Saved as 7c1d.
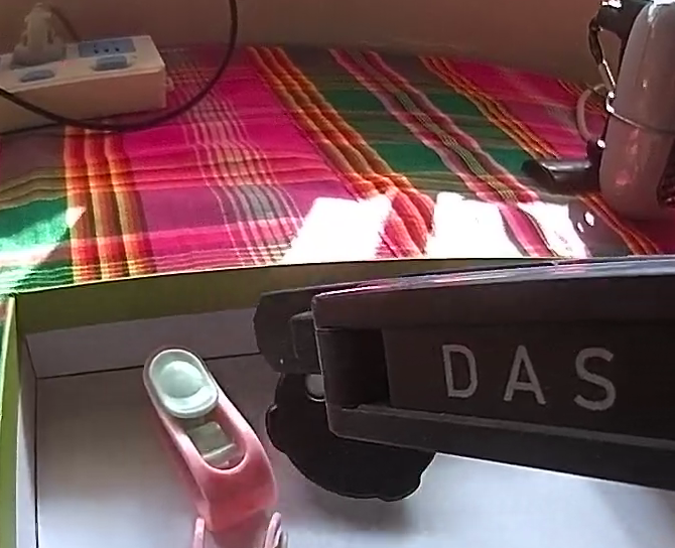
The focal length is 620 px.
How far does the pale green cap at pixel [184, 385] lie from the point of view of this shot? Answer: In this image, the depth of the pale green cap at pixel [184, 385] is roughly 152 mm.
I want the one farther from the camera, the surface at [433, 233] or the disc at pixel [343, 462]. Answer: Of the surface at [433, 233] and the disc at pixel [343, 462], the one sitting further away is the surface at [433, 233].
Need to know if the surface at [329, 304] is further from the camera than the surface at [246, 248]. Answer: no
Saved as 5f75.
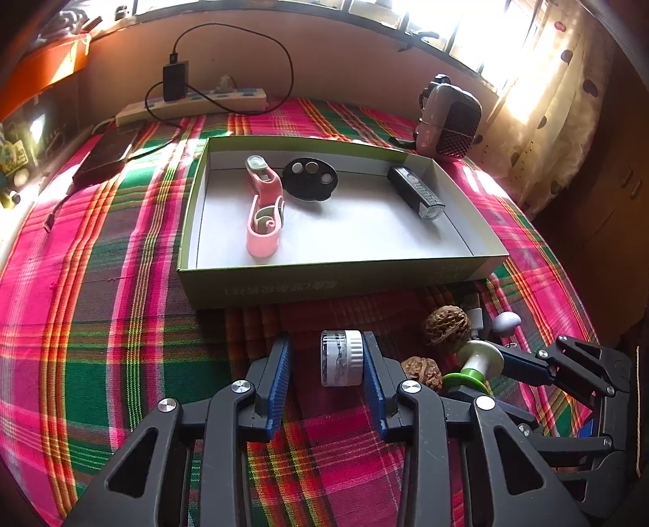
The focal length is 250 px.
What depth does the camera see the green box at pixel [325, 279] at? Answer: The green box at pixel [325, 279] is at a depth of 130 mm.
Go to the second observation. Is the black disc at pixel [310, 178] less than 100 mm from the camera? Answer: no
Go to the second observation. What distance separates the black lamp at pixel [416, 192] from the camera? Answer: The depth of the black lamp at pixel [416, 192] is 214 mm.
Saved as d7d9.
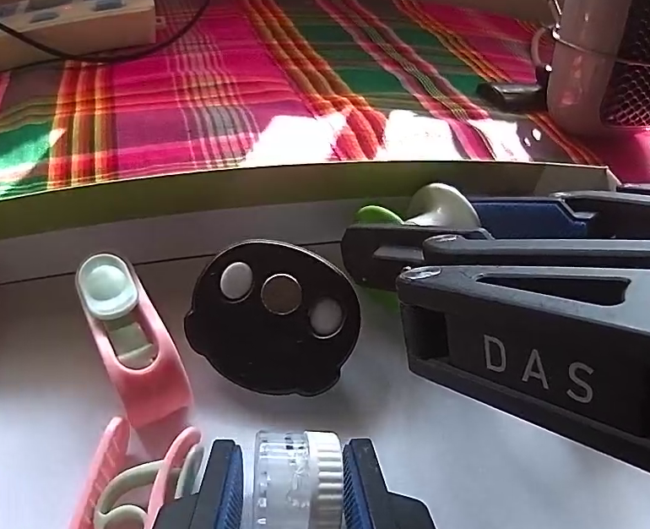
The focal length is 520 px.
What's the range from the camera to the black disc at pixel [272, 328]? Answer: The z-distance from the camera to the black disc at pixel [272, 328] is 136 mm.
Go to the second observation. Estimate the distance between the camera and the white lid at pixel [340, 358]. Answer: The z-distance from the camera to the white lid at pixel [340, 358] is 103 mm.
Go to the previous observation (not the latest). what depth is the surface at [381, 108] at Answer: The z-distance from the camera to the surface at [381, 108] is 486 mm.
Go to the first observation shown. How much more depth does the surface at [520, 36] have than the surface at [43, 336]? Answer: The depth of the surface at [520, 36] exceeds that of the surface at [43, 336] by 368 mm.
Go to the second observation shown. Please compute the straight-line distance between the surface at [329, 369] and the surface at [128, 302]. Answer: Measured in 3D, the distance from the surface at [329, 369] to the surface at [128, 302] is 124 mm.
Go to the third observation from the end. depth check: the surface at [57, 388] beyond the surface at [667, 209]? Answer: no
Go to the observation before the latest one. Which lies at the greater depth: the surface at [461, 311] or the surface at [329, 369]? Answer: Of the surface at [461, 311] and the surface at [329, 369], the more remote from the camera is the surface at [461, 311].
